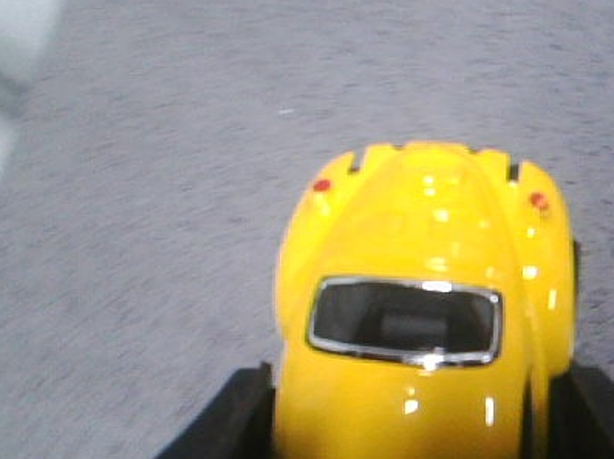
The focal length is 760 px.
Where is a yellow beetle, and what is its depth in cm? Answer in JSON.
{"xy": [426, 292], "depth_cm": 10.8}
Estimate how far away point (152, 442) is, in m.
0.38
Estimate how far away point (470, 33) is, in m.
0.37
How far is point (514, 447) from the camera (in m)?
0.10
